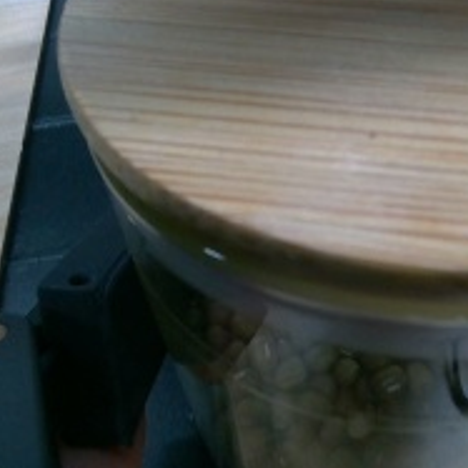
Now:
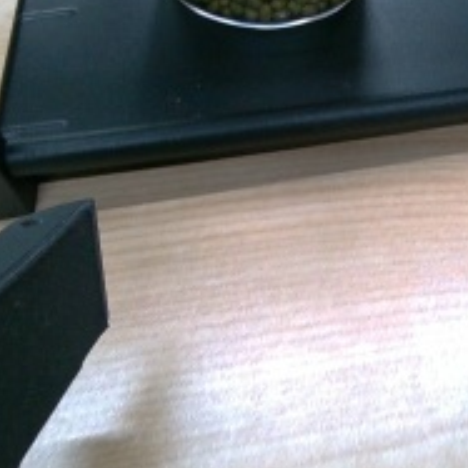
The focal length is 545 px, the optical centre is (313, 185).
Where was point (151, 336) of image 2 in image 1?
out of view
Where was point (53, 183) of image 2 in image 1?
out of view
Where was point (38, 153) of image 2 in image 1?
out of view
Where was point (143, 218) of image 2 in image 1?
out of view
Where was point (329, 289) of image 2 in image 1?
out of view
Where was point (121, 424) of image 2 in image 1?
out of view
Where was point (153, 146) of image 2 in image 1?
out of view
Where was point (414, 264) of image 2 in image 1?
out of view
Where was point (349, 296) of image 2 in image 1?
out of view
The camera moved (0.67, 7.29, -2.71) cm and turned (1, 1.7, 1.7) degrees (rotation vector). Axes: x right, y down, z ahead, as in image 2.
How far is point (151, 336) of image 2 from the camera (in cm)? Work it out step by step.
Same point in image 1: out of view, so can't triangulate
Depth by eye ≈ 11.4 cm
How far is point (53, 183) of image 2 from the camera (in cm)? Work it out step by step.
Same point in image 1: out of view, so can't triangulate
Depth by eye ≈ 13.8 cm
